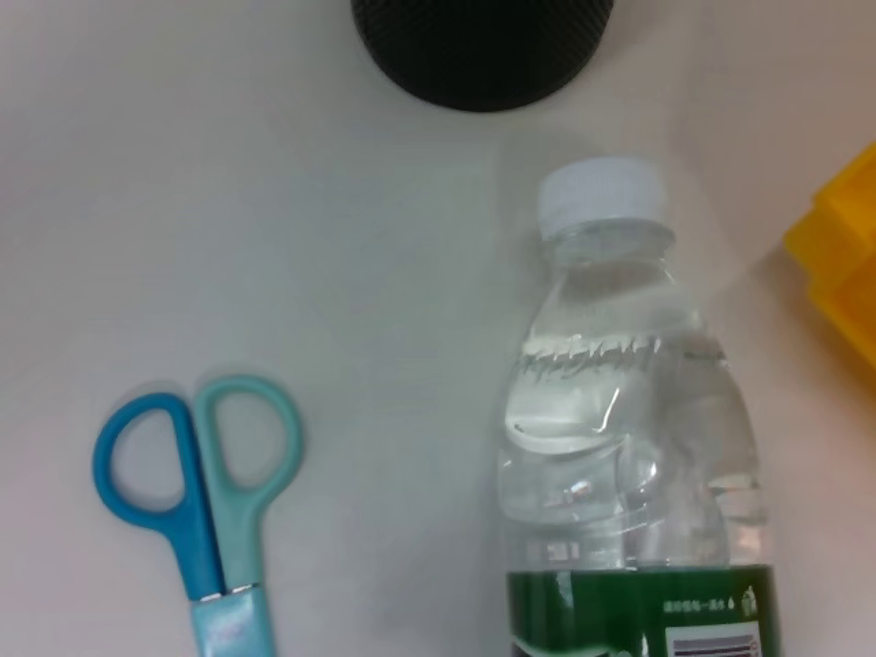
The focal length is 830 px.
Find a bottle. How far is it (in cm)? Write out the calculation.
Position in the image: (475, 55)
Edge pixels: (372, 56), (591, 56)
Size in pixels = 591 - 372 = 219 px
Physical size ≈ 6.3 cm
Distance from the camera = focal length * physical size / size in pixels = 830 * 6.3 / 219 = 23.9 cm
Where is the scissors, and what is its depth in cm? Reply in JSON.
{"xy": [211, 530], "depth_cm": 21.0}
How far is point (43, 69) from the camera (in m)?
0.244
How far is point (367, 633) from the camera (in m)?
0.208
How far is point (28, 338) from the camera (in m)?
0.224
